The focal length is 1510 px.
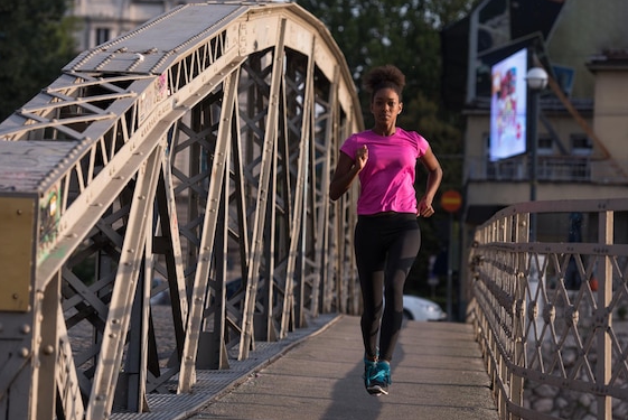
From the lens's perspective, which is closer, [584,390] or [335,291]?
[584,390]

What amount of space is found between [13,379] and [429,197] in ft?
11.2

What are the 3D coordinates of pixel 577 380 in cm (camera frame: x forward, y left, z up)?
(749, -131, -84)

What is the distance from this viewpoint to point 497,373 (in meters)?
10.0

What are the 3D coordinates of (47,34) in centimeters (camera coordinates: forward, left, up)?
(5867, 1039, 685)

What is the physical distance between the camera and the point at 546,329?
8.30m

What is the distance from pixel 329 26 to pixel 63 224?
67.3 metres

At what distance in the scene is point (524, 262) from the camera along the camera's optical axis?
8.83 m

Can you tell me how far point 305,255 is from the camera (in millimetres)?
16890

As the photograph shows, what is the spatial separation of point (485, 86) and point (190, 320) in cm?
4416

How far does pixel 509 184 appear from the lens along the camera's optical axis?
47.5m

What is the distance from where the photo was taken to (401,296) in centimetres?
854

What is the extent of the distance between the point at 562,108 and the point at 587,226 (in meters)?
43.1

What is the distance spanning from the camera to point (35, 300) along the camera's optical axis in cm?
588

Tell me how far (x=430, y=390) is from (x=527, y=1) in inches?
1717

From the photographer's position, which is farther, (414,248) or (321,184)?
(321,184)

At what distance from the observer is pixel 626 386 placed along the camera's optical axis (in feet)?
22.6

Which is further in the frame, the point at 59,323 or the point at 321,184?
the point at 321,184

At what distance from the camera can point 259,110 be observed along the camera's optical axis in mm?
13700

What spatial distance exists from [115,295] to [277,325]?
7.94m

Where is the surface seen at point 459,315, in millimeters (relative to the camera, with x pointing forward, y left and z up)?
(45319, -4373, -3162)

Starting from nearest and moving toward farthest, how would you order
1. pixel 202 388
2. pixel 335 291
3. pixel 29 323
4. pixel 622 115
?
pixel 29 323 < pixel 202 388 < pixel 335 291 < pixel 622 115

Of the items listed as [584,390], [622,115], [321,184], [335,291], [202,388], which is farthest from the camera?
[622,115]
